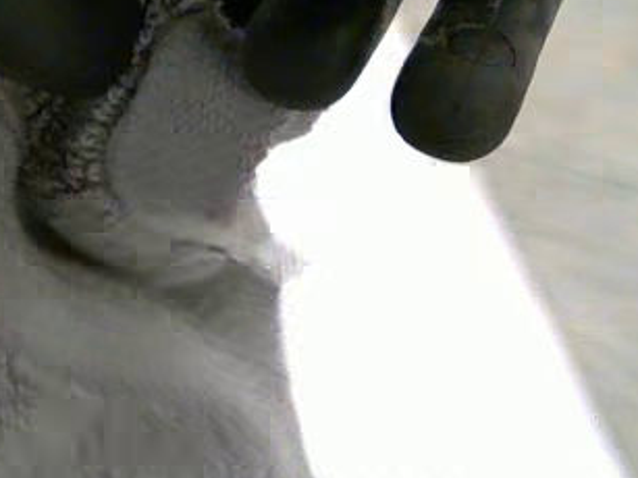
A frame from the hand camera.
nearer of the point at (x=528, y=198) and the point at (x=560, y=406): the point at (x=560, y=406)
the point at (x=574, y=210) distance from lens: 70 centimetres
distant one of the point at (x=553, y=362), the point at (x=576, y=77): the point at (x=576, y=77)
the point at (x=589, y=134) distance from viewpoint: 71 centimetres
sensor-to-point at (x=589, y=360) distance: 66 centimetres
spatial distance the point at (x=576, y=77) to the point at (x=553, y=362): 26 centimetres
